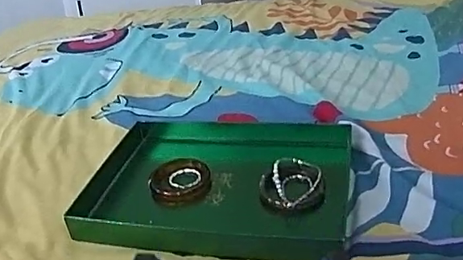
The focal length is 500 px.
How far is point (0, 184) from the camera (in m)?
0.636
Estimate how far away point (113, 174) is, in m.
0.619
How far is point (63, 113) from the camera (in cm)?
81.2
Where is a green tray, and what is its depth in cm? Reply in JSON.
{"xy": [237, 212], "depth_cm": 54.5}
